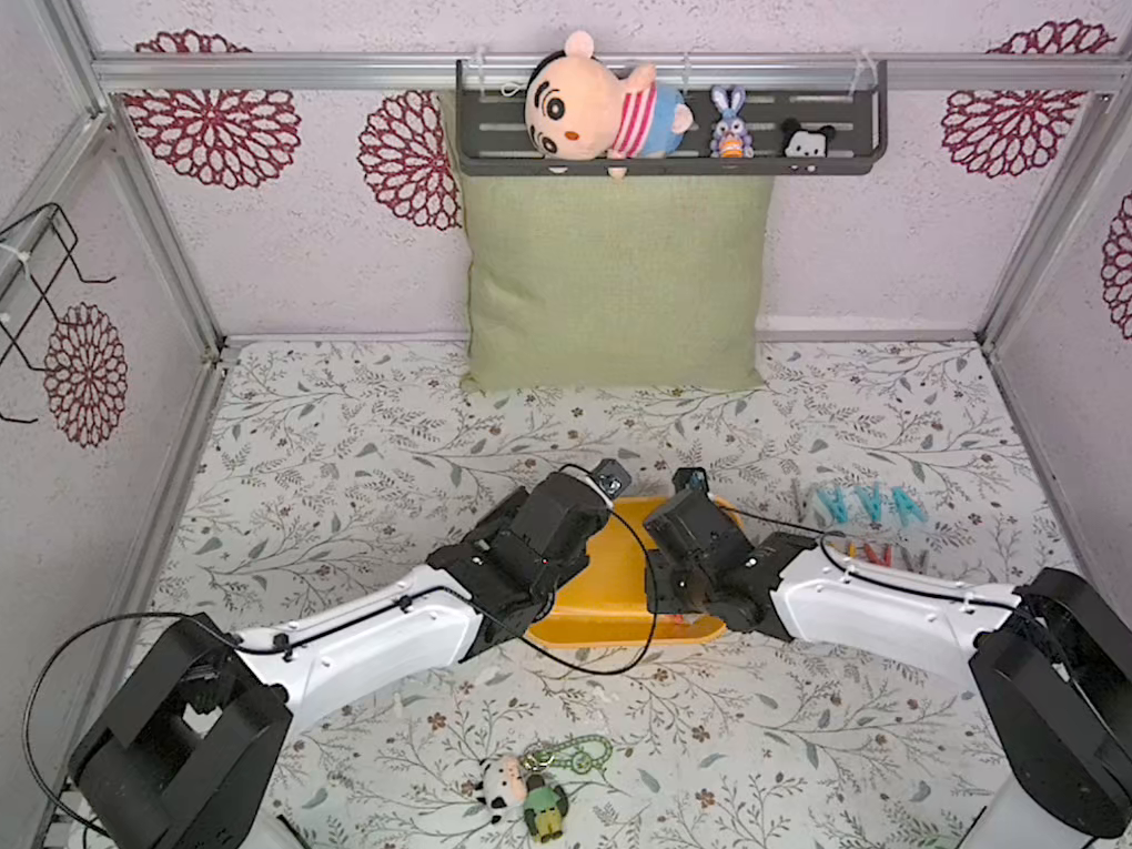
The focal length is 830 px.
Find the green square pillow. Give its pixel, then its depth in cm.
(583, 281), 103.1 cm
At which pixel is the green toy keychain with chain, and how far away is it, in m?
(546, 804), 0.808 m
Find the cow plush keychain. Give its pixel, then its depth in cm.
(499, 787), 81.5 cm
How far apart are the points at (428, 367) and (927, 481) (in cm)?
70.4
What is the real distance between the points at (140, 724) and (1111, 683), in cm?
56.8
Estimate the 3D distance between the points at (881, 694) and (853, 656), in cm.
4.8
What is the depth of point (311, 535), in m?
1.028
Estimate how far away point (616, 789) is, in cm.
83.7
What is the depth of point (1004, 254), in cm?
118.8
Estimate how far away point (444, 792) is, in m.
0.834
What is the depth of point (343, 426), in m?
1.139
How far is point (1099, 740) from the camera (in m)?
0.462
